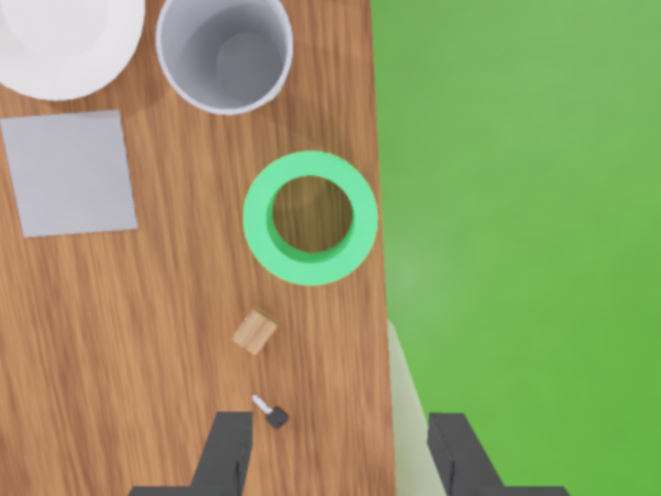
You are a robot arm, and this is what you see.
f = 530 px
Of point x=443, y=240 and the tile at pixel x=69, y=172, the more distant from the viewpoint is point x=443, y=240.
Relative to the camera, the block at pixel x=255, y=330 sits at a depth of 50.0 cm.
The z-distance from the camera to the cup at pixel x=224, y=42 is 46.4 cm.
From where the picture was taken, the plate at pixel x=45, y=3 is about 46.0 cm away.
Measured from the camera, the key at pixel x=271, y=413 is 53.1 cm away.
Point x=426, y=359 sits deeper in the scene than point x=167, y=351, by 70.5 cm.
